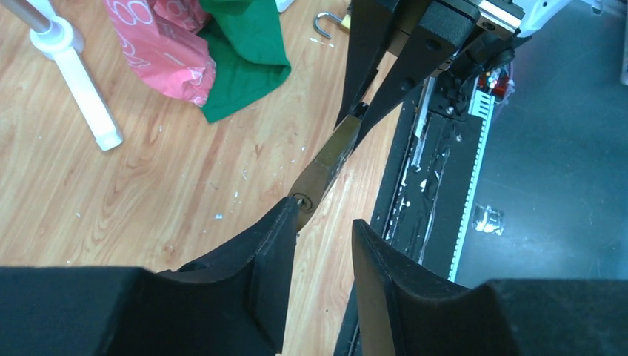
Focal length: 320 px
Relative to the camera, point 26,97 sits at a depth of 18.0 inches.
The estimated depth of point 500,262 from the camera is 20.9 inches.
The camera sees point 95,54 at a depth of 19.0 inches.
